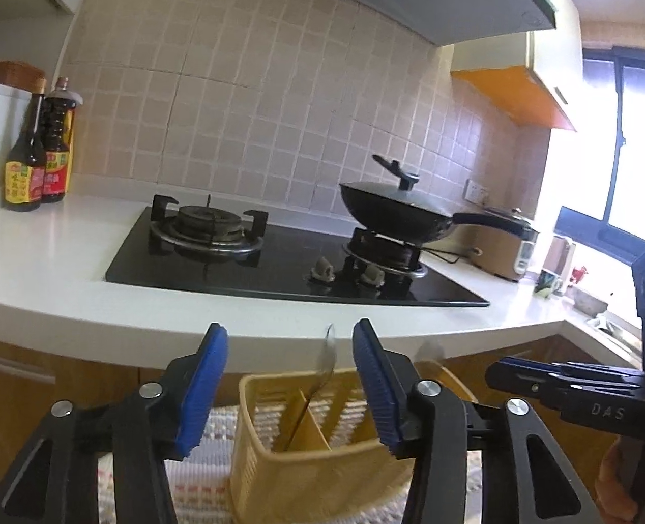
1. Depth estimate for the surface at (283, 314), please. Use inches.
Roughly 14.8in from the viewpoint.
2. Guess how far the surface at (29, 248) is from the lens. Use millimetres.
I'd estimate 298mm.
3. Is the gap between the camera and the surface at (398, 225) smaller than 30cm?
No
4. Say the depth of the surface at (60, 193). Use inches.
Looks like 20.4in.
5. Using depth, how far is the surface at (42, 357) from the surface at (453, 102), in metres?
That's roughly 1.343m.
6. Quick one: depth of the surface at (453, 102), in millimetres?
Close to 1017mm.
